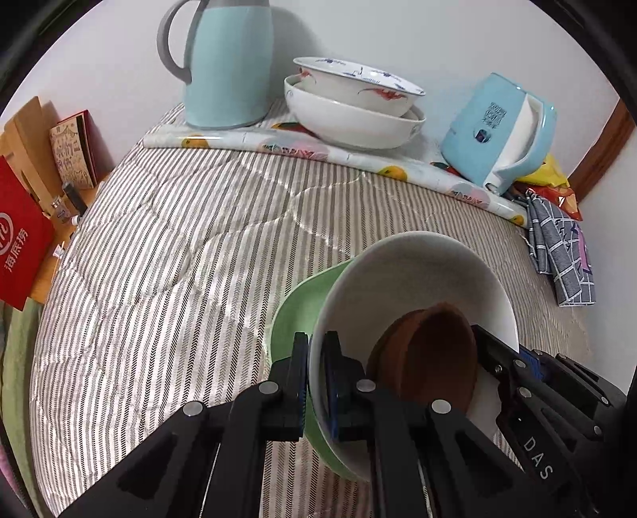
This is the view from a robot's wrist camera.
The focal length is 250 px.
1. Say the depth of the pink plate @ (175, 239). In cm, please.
pink plate not visible
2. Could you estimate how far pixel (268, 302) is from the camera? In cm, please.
16.9 centimeters
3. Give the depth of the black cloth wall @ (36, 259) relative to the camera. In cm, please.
not in frame
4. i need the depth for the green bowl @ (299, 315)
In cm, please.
12.8 centimeters
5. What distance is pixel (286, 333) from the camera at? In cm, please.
12.2 centimeters
